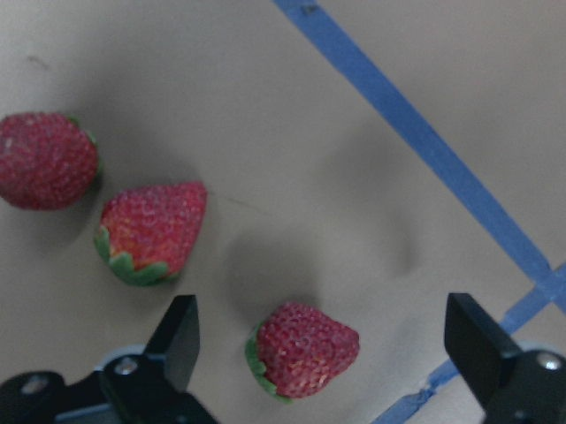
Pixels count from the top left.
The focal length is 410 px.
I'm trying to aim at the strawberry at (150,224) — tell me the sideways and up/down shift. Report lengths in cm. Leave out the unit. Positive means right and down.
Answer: [-5.1, -4.2]
